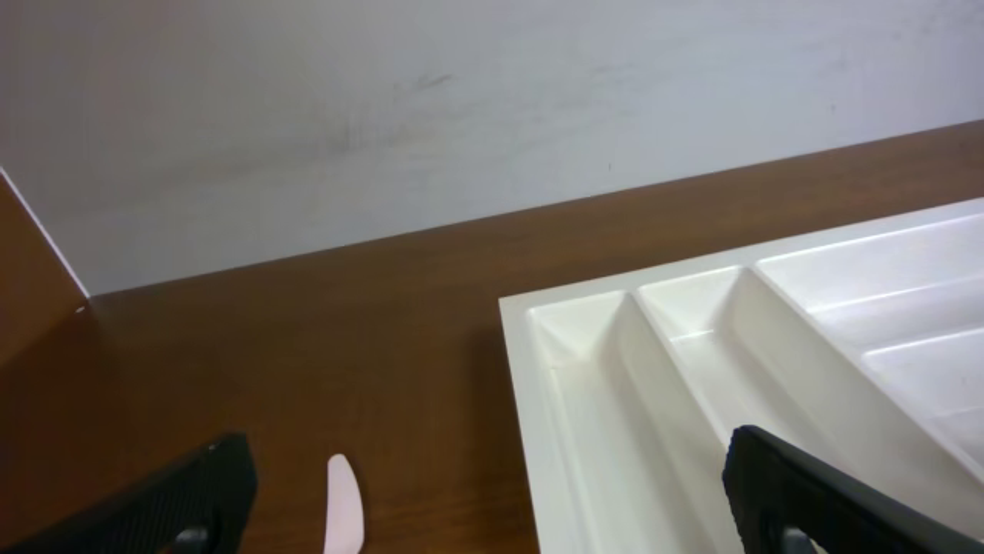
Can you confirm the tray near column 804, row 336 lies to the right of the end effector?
yes
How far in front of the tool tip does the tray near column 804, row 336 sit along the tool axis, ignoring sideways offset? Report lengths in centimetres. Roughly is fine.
17 centimetres
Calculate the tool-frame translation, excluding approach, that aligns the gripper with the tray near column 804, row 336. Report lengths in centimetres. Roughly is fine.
right: 18 centimetres; down: 8 centimetres
